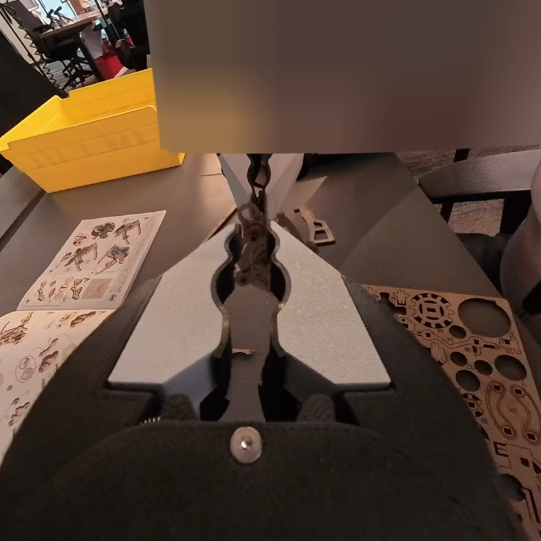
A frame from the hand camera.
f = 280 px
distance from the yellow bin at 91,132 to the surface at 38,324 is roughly 28.2 centimetres
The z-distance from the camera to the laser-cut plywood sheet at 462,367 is 19.9 centimetres.
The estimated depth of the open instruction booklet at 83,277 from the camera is 32.3 centimetres.
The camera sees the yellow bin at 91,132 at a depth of 38.5 centimetres.
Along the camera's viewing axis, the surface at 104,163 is 43.2 centimetres out.
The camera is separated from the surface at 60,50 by 329.1 centimetres.
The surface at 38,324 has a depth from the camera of 27.4 centimetres.
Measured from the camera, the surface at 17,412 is 23.0 centimetres away.
